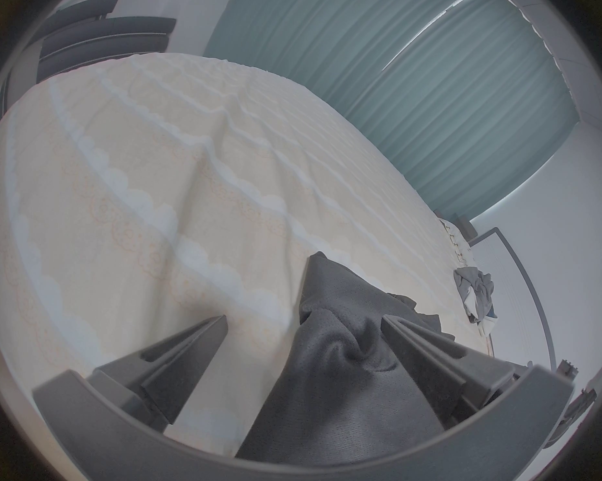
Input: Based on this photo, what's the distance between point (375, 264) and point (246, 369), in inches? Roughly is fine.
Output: about 7 in
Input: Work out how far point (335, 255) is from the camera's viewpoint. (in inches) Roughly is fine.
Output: about 6 in
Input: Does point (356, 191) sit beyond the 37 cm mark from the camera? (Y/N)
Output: N
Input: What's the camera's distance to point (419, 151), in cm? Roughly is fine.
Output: about 117 cm
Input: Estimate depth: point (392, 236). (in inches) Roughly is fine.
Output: about 11 in
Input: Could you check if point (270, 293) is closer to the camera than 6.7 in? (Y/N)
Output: Y
